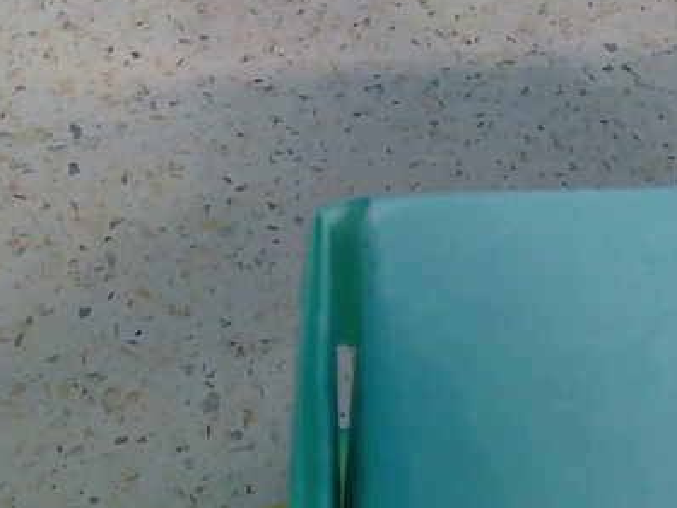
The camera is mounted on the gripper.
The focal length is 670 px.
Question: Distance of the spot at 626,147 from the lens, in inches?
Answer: 8.2

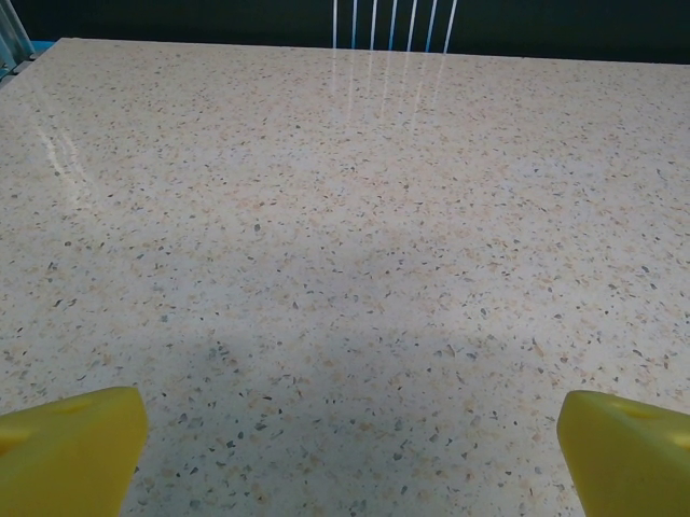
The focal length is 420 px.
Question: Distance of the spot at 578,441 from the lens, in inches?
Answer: 3.4

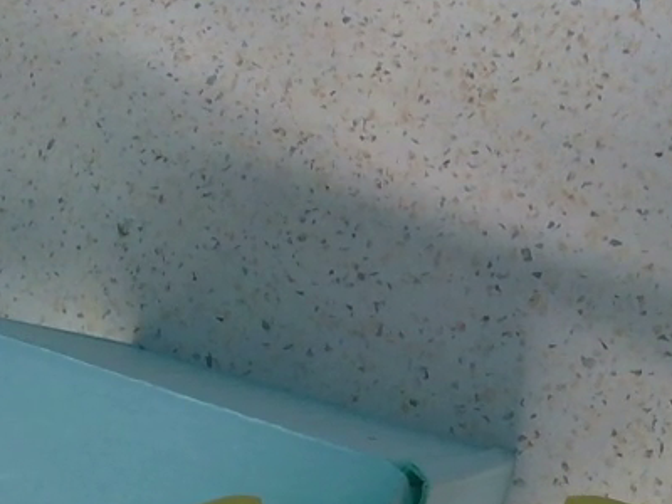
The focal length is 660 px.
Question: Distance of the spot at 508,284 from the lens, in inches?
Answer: 8.4

